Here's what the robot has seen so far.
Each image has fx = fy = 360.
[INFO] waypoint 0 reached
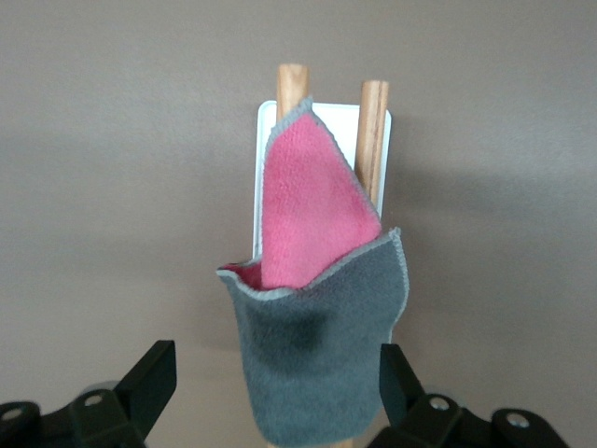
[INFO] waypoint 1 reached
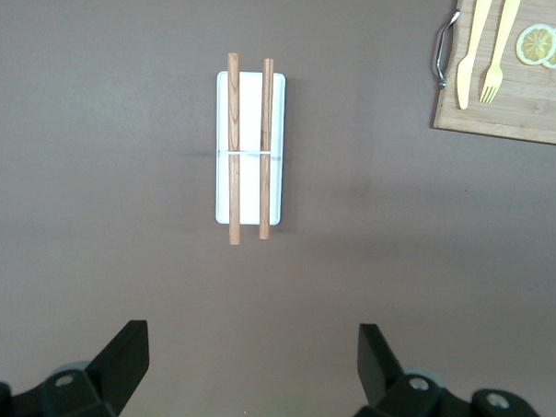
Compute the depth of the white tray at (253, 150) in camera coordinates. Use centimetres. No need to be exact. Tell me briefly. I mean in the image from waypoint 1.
That's 52 centimetres.
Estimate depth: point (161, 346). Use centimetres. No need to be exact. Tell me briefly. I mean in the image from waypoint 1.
63 centimetres or so.
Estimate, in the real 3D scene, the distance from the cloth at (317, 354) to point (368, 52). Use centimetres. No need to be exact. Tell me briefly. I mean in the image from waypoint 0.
I'd say 23 centimetres.
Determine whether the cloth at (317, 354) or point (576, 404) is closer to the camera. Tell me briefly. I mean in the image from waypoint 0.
I'd say the cloth at (317, 354).
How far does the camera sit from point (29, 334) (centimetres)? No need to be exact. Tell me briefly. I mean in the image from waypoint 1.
Somewhere near 62 centimetres.
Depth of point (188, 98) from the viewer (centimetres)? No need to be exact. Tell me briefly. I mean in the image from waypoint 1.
I'd say 56 centimetres.
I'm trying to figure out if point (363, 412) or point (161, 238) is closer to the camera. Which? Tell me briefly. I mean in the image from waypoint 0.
Pretty sure it's point (363, 412).
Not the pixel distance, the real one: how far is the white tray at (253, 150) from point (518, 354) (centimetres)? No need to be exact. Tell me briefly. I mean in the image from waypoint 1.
It comes to 62 centimetres.
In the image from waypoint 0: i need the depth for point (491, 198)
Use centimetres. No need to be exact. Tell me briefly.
It's roughly 31 centimetres from the lens.
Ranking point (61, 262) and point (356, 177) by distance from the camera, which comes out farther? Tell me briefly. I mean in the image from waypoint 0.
Point (61, 262) is further away.
